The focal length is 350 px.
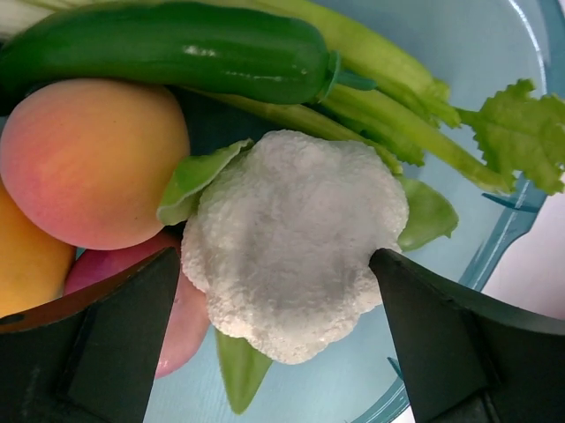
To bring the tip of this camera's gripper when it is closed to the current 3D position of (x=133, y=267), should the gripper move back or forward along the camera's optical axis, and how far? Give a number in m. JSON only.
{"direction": "back", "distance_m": 0.029}

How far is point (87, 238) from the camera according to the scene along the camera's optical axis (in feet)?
0.470

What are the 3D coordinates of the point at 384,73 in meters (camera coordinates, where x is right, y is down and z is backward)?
(0.045, -0.063, -0.152)

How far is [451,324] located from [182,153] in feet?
0.403

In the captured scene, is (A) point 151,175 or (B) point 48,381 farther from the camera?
(A) point 151,175

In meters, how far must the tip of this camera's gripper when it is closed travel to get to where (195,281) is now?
0.040

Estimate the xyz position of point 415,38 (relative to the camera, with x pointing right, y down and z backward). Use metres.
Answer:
(0.072, -0.096, -0.185)

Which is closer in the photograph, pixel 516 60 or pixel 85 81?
pixel 85 81

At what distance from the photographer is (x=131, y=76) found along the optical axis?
135mm

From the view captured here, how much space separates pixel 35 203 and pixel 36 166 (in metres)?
0.015

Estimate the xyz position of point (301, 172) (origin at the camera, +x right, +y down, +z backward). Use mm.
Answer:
(7, -18, -144)

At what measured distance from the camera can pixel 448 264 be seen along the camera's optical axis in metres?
0.166

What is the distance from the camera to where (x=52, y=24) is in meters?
0.127

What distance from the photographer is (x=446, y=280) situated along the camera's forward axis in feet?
0.352

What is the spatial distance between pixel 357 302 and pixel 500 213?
0.071 m

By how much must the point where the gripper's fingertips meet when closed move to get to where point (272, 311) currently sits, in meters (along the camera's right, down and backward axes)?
(-0.003, 0.019, 0.012)

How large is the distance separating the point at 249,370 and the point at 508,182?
0.526 ft

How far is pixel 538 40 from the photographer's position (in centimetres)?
11.4

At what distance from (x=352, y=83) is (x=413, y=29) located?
0.075 metres

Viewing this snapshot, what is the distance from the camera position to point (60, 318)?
0.246ft

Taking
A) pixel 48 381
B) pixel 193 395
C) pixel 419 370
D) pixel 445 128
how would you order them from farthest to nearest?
pixel 193 395, pixel 445 128, pixel 419 370, pixel 48 381

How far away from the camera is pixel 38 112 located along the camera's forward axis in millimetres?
125

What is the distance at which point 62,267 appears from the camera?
161 millimetres

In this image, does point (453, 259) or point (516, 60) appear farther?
point (516, 60)

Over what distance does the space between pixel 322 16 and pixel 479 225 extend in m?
0.114

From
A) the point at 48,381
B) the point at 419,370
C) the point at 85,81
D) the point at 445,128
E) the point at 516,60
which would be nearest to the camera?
the point at 48,381

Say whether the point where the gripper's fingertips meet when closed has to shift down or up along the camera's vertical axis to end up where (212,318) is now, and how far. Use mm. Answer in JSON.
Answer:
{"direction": "down", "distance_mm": 26}
